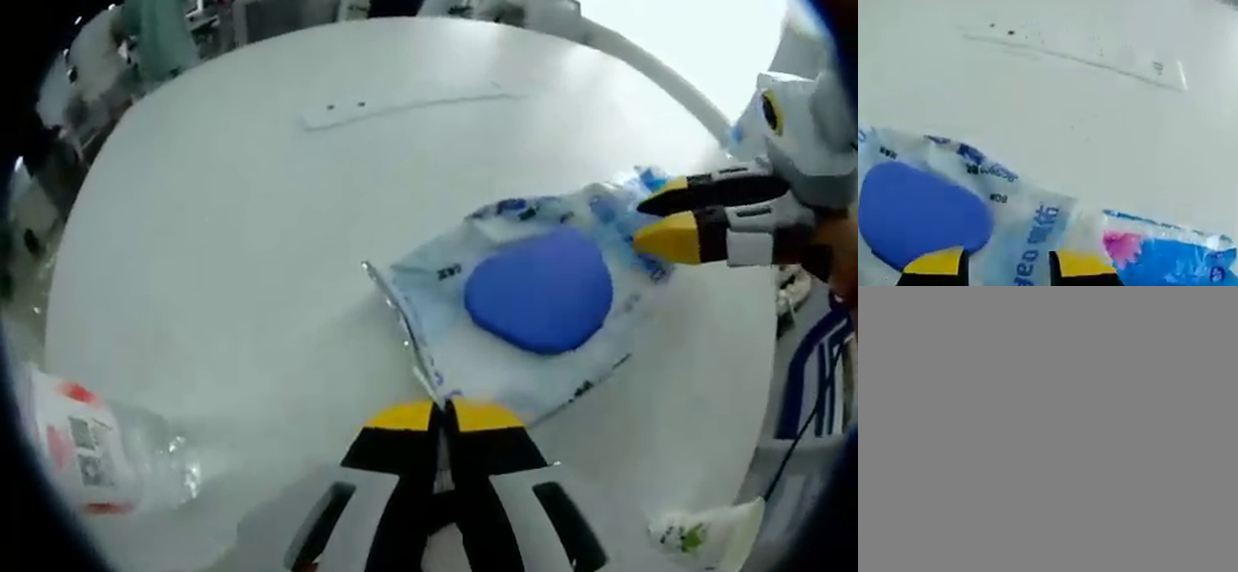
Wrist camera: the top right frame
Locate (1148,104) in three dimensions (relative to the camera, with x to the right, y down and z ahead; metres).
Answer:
(0.109, -0.041, 0.257)

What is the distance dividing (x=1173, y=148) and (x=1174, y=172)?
27 mm

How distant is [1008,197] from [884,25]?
0.36 metres

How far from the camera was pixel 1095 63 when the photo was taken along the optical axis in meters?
0.29

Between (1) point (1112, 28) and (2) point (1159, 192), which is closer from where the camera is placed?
(2) point (1159, 192)

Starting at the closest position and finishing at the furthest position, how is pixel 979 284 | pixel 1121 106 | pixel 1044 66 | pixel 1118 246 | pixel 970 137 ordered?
pixel 979 284 < pixel 1118 246 < pixel 970 137 < pixel 1121 106 < pixel 1044 66

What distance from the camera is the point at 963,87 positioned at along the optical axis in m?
0.24

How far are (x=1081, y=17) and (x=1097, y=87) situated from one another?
0.17 m

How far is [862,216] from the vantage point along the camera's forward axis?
0.466ft

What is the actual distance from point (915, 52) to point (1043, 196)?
248 mm

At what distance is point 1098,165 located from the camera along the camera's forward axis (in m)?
0.21

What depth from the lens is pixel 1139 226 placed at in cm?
17.5

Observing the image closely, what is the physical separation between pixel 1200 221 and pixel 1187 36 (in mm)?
342

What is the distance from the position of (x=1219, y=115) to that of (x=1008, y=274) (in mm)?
291

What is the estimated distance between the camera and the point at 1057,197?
0.544 ft

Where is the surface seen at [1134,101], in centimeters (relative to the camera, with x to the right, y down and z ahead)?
(9.2, -4.3, 25.6)

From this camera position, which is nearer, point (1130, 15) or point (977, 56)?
point (977, 56)

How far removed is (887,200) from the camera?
15.3 cm

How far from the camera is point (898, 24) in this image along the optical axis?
324 millimetres

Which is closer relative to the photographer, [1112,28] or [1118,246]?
[1118,246]

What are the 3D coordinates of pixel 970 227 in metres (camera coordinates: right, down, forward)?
(-0.049, 0.055, 0.152)

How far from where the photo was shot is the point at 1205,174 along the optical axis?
21.1 centimetres

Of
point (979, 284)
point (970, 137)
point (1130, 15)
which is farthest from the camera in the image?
point (1130, 15)
